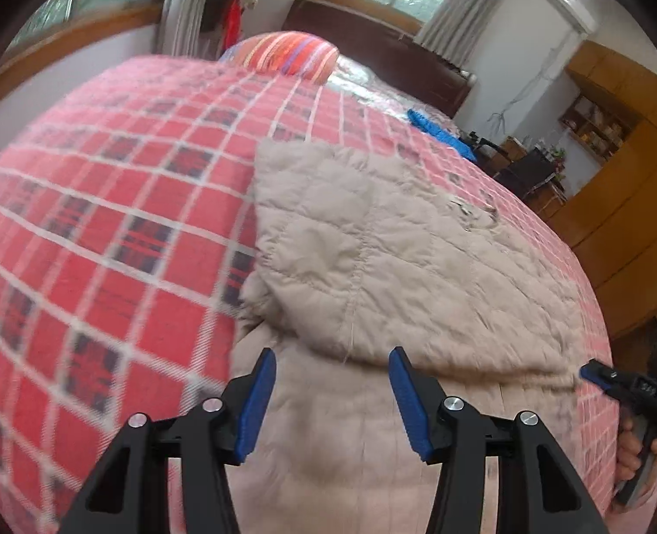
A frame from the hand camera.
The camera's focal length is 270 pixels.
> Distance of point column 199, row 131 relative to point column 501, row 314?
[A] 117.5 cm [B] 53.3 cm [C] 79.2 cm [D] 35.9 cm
[D] 35.9 cm
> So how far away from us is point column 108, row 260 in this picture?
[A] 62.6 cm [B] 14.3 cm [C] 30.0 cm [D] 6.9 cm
[B] 14.3 cm
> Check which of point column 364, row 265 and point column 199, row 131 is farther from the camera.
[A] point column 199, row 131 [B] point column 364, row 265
[A] point column 199, row 131
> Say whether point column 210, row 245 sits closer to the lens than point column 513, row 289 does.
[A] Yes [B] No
[A] Yes
